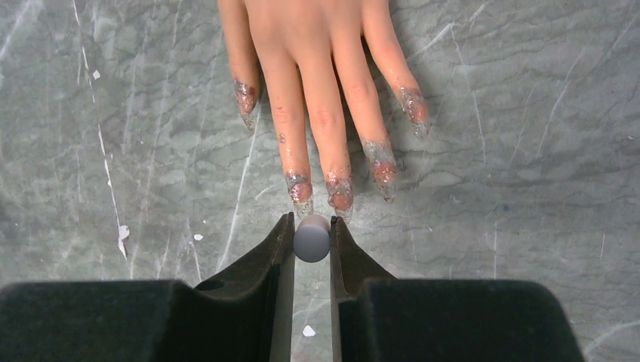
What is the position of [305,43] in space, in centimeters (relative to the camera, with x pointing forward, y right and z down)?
(15.3, -1.0, -6.4)

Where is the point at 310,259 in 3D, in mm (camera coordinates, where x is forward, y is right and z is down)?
(128, -6, 31)

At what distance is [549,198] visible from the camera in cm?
15.8

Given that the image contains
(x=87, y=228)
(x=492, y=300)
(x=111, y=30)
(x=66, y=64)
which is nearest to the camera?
(x=492, y=300)

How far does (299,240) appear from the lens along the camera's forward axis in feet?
0.42

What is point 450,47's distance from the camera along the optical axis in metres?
0.16

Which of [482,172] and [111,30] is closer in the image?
[482,172]

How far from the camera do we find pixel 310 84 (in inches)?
6.38

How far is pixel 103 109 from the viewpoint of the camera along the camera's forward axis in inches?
9.78

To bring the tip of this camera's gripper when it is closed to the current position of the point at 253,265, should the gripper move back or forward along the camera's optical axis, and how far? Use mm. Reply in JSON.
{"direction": "back", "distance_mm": 61}

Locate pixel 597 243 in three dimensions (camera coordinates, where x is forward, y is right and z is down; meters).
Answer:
(0.156, 0.131, 0.031)

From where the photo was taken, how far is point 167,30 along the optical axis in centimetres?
21.1

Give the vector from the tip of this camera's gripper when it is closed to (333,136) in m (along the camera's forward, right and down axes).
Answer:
(0.018, 0.010, -0.040)

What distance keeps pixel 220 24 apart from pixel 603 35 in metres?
0.19

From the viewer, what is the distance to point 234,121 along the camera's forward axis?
210 mm

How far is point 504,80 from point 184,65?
189mm

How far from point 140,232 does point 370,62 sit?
226mm

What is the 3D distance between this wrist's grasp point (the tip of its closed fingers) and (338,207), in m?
0.03

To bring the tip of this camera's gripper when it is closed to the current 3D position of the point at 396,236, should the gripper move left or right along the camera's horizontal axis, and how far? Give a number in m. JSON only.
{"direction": "right", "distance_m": 0.047}

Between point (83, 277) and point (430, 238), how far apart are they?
326mm

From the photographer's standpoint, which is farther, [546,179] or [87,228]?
[87,228]

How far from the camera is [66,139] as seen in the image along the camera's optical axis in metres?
0.27

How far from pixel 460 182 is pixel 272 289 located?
0.12 metres

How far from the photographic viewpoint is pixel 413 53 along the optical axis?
0.538 feet

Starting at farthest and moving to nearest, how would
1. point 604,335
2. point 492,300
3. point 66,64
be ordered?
point 66,64 > point 604,335 > point 492,300

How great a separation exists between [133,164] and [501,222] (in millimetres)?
256
